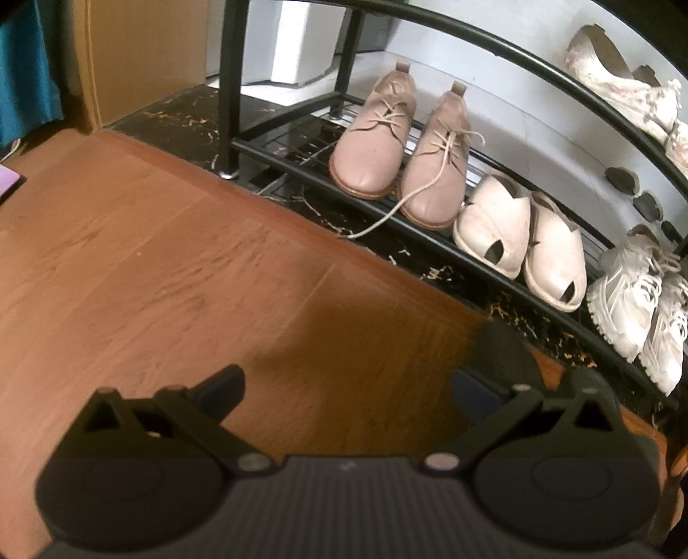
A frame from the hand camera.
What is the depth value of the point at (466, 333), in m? 0.315 metres.
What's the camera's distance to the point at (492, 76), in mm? I'd estimate 1125 millimetres.
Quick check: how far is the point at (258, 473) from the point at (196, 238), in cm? 31.2 centimetres
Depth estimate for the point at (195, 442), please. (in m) Approximately 0.065 metres.
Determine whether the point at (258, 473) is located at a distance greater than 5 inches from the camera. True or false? False
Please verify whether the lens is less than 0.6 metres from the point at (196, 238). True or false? True
